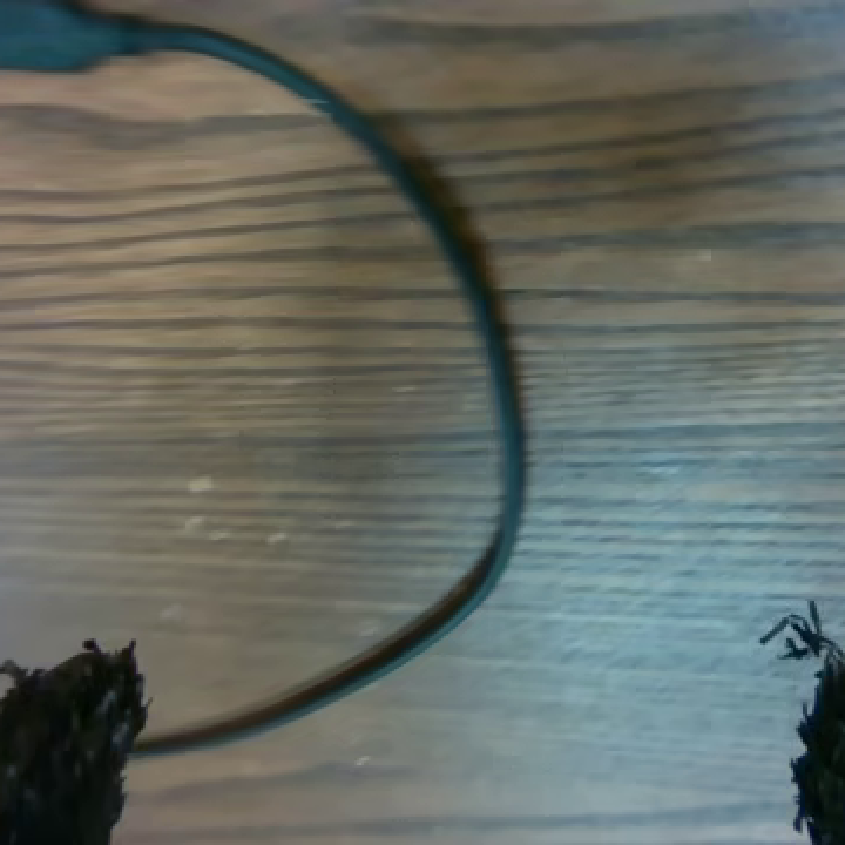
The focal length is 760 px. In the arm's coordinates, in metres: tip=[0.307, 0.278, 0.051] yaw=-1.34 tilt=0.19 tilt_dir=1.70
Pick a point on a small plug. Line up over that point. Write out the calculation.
Small plug: at (50, 36)
Going straight down, the gripper lands at: (535, 483)
Error right in the picture ≈ -0.087 m
Error up in the picture ≈ 0.078 m
Picture right, in the arm's axes = (cos(yaw), sin(yaw)) = (cos(-1.34), sin(-1.34)) = (0.229, -0.973)
Picture up, in the arm's axes = (-sin(yaw), cos(yaw)) = (0.973, 0.229)
Move = error right × picture right + error up × picture up = -0.087 × (0.229, -0.973) + 0.078 × (0.973, 0.229) = (0.056, 0.103) m
New position = tip + move = (0.307, 0.278) + (0.056, 0.103) = (0.363, 0.381) m
Distance to move = √(0.056² + 0.103²) = 0.117 m
Lined up before moving (within 0.02 m)? 0.117 ≥ 0.02, so no
